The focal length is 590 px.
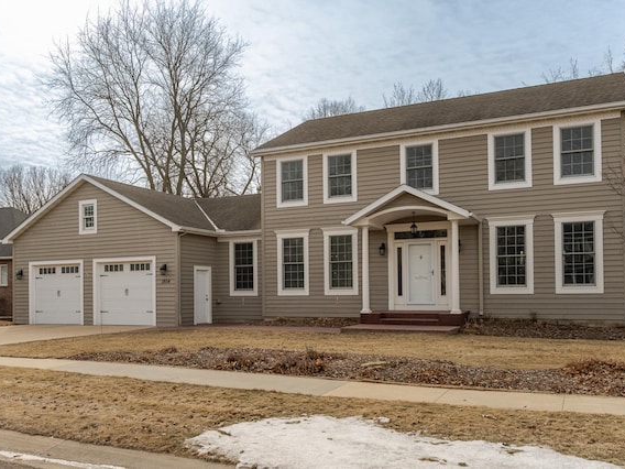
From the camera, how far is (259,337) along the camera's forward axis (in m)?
15.0

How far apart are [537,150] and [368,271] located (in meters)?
5.88

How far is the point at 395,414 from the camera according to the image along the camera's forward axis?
258 inches

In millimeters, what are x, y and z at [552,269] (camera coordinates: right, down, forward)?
(6556, 945, 15895)

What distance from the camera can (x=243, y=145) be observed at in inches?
1392

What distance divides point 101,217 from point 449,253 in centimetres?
1230

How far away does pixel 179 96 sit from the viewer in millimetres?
32613

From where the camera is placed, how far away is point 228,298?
21.3 meters

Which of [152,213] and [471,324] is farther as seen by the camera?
[152,213]

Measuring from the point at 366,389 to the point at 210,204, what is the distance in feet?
57.3

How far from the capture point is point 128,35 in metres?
31.7

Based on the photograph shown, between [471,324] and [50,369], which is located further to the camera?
[471,324]

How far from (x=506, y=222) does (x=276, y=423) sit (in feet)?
39.6

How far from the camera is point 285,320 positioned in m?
19.1

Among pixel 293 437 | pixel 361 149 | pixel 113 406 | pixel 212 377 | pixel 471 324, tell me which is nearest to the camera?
pixel 293 437

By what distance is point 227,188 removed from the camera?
3507 centimetres

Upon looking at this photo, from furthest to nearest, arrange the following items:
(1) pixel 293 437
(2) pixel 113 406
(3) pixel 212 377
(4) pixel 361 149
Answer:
(4) pixel 361 149, (3) pixel 212 377, (2) pixel 113 406, (1) pixel 293 437

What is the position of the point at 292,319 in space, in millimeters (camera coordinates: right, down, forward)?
(-659, 2772, 19110)

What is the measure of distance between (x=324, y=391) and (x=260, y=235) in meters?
13.2

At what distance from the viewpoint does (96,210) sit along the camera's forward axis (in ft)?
69.9

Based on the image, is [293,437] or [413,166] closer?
[293,437]

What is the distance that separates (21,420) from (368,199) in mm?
13128

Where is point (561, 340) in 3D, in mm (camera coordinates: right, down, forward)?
(5762, 2455, 13472)
